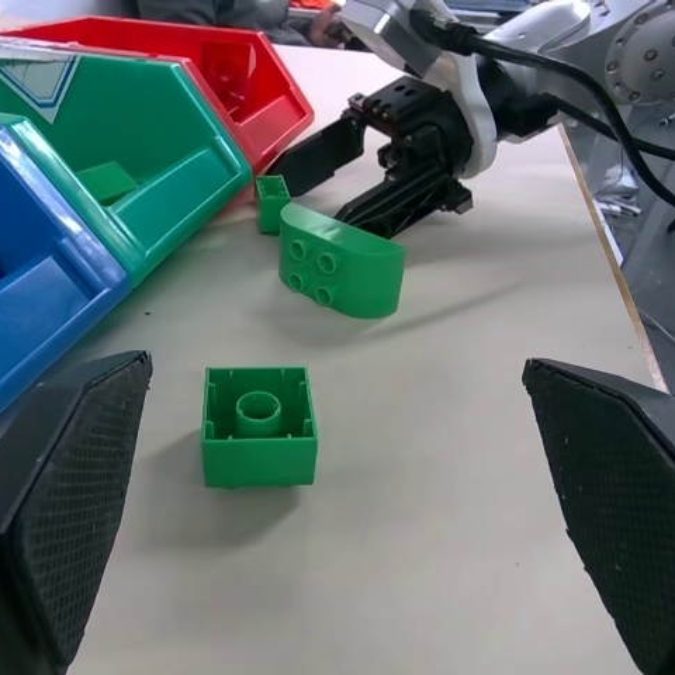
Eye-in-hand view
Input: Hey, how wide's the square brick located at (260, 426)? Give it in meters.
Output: 0.031 m
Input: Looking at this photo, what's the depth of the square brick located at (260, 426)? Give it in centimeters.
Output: 15.4 cm
